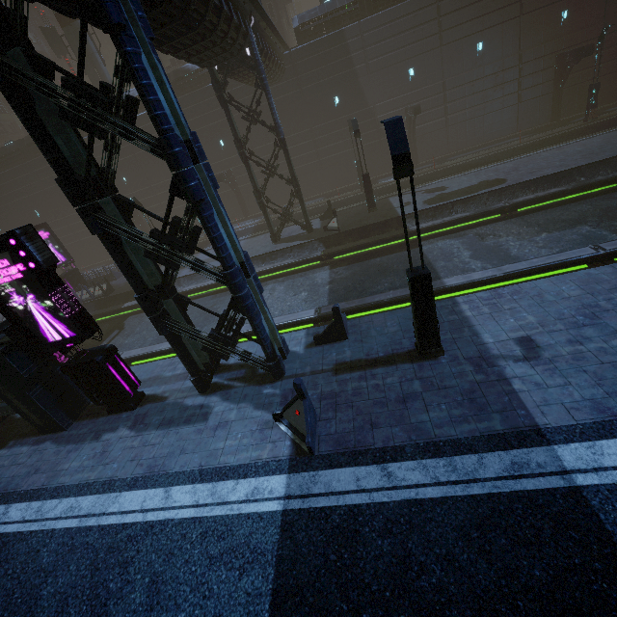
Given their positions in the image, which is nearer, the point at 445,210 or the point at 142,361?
the point at 142,361

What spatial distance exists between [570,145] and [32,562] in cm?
3118

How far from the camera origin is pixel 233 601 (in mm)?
5020

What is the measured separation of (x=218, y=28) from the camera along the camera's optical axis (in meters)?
12.0

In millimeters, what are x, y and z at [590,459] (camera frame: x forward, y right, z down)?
(5172, 4727, 2529)

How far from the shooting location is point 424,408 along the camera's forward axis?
274 inches

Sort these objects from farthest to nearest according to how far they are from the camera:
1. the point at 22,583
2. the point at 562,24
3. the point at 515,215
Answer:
the point at 562,24 > the point at 515,215 > the point at 22,583

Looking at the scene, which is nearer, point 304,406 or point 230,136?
point 304,406

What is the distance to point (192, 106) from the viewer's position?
28.9 metres

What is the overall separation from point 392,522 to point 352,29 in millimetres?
33292

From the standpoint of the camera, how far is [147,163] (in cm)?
3206

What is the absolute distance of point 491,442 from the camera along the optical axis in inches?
232

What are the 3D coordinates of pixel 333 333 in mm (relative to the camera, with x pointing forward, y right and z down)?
(9828, 783, 783)

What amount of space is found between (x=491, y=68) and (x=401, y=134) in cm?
2945

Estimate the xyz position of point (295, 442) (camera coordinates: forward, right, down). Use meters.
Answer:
(7.22, -0.30, 3.15)

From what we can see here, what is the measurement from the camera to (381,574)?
4.74m

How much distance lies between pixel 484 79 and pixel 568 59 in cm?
569

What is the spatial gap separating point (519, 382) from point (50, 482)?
12346 mm

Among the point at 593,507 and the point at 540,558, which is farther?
the point at 593,507

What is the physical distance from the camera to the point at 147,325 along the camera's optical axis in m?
19.0

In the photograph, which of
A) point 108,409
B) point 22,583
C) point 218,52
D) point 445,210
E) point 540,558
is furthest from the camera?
point 445,210

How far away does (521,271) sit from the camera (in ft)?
35.6

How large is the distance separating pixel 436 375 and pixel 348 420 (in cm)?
245
